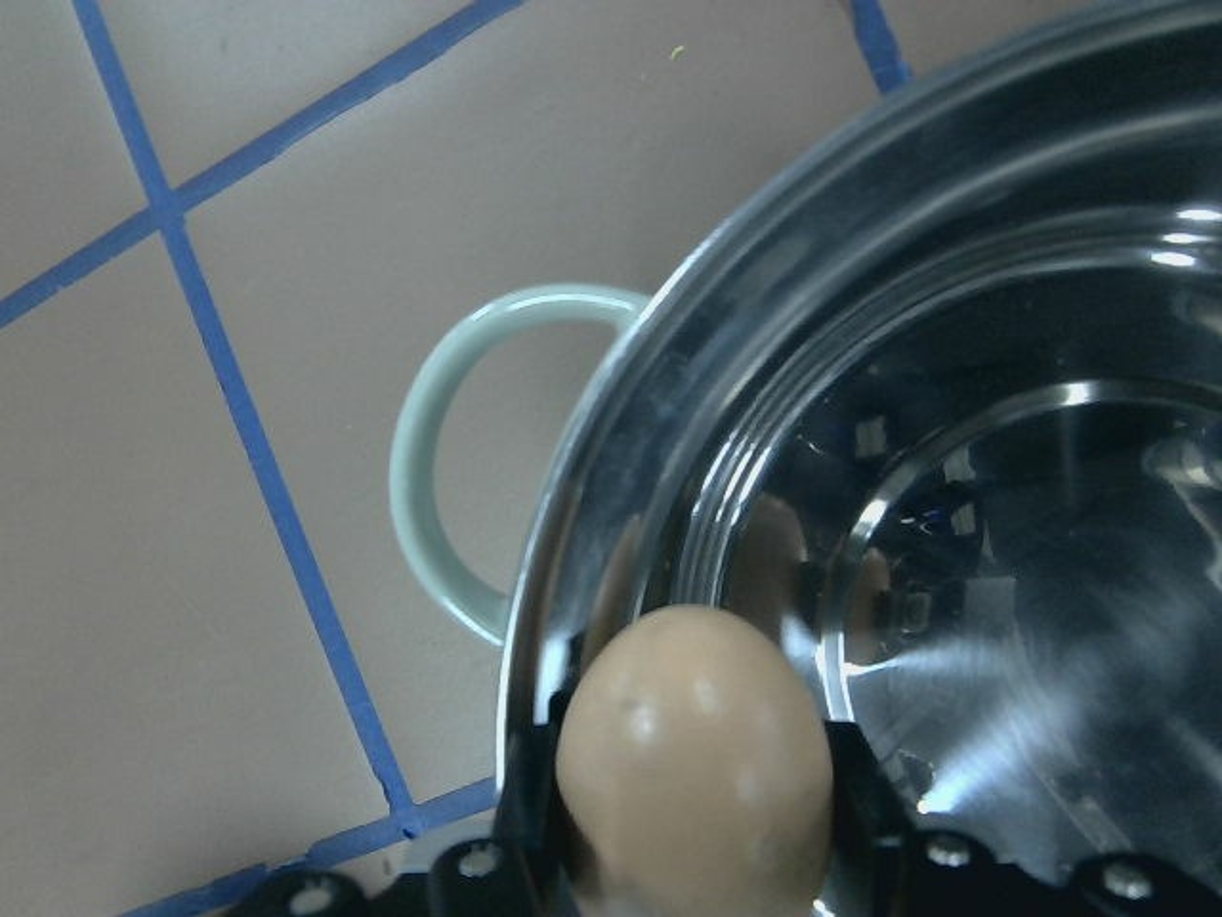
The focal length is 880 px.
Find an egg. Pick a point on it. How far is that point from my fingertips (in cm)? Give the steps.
Where the fingertips would meet: at (684, 778), depth ≈ 16.0 cm
Egg: at (694, 759), depth ≈ 12.3 cm
Forward = object depth - fingertip depth = 12.3 - 16.0 = -3.7 cm
Right of the fingertips ≈ -0.1 cm
Down from the fingertips ≈ -1.6 cm
Total distance = sqrt(forward^2 + right^2 + down^2) = sqrt((-3.7)^2 + (-0.1)^2 + (-1.6)^2) = 4.0 cm
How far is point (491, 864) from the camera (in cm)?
11.2
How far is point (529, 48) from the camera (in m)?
0.29
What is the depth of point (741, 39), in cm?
26.8
